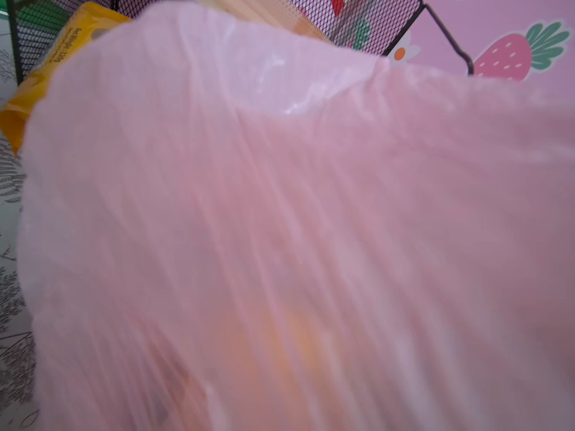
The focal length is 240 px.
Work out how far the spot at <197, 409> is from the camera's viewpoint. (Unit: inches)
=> Its depth is about 3.1 in.
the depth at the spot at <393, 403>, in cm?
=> The spot at <393, 403> sits about 6.8 cm away.
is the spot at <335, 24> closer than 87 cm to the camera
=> Yes
